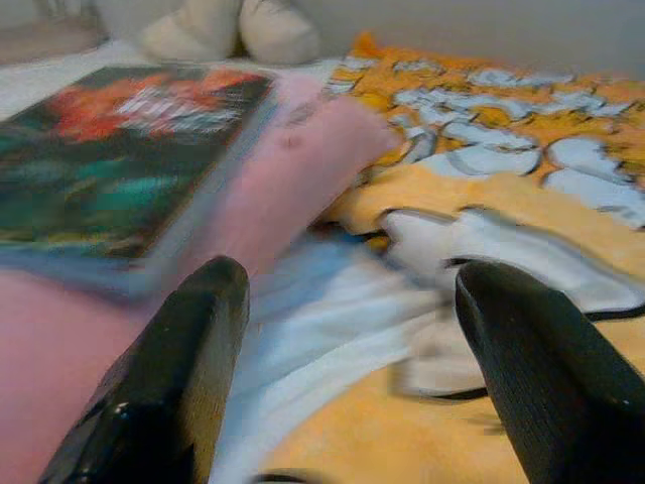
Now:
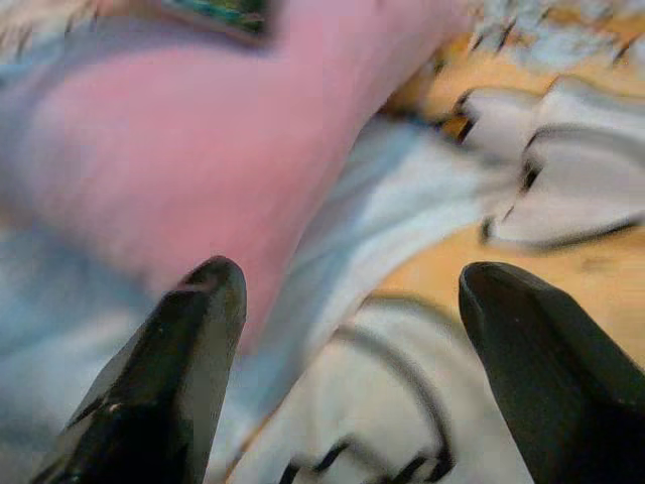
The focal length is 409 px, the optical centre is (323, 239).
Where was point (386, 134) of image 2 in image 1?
[309, 254]
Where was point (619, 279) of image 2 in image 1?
hidden
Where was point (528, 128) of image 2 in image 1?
[443, 253]
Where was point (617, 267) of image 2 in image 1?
hidden
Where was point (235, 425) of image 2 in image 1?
out of view
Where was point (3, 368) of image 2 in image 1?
out of view
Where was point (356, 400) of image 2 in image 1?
out of view
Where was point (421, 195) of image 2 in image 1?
[341, 324]
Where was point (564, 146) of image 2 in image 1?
hidden
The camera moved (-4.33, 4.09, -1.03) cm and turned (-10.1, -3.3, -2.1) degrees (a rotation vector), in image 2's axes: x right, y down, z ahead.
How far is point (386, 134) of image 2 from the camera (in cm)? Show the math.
In image 1: (309, 254)
Lens distortion: small
Corrected for the turn = (309, 254) rotated by (10.1, 3.3, 2.1) degrees = (333, 181)
Disparity in x = 333 − 386 = -53 px
Pixels from centre = 333 − 323 = 10 px
Depth = (focal length × move right − pixels from centre × move ahead) / disparity = (409 × (-4.33) − 10 × (-1.03)) / (-53) = (-1770.97 − (-10.3)) / (-53) = -1760.67 / (-53) = 33.2 cm
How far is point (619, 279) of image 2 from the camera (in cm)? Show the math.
In image 1: hidden, so can't triangulate
Depth ≈ 19.3 cm
